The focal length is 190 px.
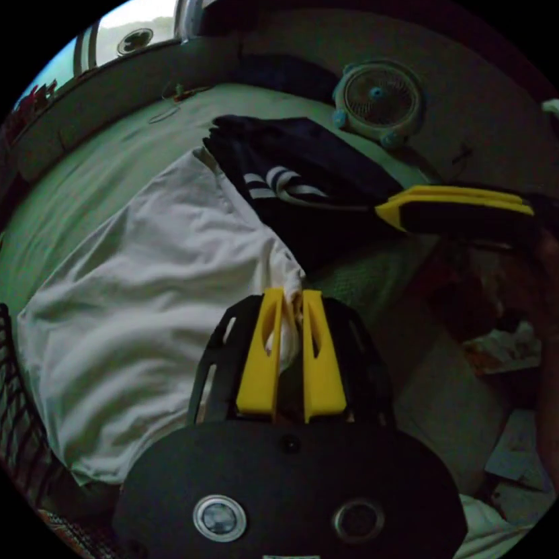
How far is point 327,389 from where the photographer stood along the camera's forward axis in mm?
63

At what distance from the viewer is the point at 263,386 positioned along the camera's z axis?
65 mm

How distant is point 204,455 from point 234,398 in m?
0.026

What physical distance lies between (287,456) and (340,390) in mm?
33

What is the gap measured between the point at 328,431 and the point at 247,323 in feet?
0.208

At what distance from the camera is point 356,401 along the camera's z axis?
2.28 inches

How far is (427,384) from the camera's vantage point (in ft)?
2.801

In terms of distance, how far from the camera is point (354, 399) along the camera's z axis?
5.9cm

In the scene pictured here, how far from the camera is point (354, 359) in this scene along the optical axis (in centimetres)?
7.4

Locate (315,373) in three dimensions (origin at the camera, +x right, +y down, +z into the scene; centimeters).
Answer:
(1.4, 3.8, 7.0)

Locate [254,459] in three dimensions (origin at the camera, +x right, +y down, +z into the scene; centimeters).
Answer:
(-0.8, 5.0, 3.7)

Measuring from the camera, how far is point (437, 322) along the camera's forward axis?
40.10 inches

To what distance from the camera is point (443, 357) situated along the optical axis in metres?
0.919

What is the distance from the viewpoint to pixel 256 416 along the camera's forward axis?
0.188ft

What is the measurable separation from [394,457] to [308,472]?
0.089 feet

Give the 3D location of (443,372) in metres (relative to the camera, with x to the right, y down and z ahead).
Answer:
(1.115, 0.604, 0.877)

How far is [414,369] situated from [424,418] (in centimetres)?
37.0
